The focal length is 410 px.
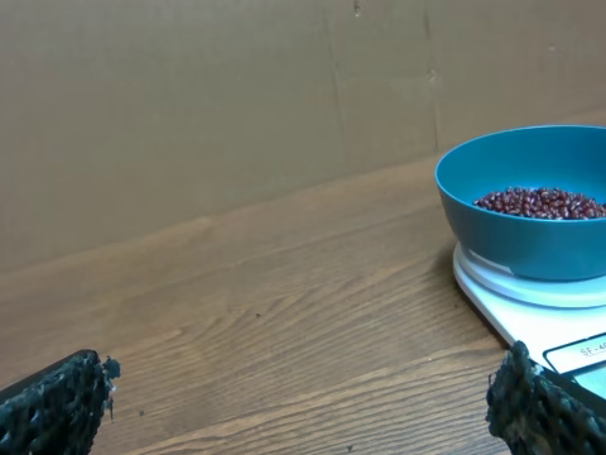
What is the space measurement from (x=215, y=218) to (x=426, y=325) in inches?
14.46

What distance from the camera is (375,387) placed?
0.955ft

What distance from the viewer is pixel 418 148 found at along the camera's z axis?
0.645 metres

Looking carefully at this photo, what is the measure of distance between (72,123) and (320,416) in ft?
1.583

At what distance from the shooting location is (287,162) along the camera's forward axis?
613 mm

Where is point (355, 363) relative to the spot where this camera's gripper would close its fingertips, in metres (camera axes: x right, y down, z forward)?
(0.040, 0.070, 0.218)

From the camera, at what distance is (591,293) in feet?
0.909

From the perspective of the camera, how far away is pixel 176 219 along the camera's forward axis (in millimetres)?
618

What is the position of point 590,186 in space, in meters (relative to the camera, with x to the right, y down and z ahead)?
(0.250, -0.036, 0.351)

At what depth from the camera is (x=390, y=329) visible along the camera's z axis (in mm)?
336

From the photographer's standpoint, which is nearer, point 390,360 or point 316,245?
point 390,360

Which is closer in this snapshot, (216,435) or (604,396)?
(604,396)

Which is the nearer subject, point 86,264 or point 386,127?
point 86,264

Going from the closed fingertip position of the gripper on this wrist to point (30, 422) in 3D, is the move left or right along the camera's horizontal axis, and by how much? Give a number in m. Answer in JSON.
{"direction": "left", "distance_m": 0.048}

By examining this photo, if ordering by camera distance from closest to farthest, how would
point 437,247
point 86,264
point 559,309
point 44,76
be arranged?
point 559,309 → point 437,247 → point 44,76 → point 86,264

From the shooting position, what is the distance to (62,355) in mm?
400

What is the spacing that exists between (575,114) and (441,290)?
1.589 feet

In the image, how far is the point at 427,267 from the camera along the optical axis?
395mm

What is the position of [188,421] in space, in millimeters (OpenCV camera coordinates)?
(-84, 143, 300)

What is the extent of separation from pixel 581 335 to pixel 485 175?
169 millimetres

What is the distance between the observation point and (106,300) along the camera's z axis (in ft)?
1.539

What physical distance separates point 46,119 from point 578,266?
598 millimetres

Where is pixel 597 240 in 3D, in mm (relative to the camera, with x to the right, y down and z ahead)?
(183, 8, 249)

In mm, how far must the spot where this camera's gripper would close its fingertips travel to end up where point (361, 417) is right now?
204

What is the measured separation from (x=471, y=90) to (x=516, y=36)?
97 millimetres

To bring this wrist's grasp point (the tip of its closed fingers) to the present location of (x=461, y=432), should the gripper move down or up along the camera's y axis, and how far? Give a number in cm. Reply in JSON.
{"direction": "down", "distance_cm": 9.2}

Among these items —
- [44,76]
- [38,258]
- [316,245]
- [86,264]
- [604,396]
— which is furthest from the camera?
[38,258]
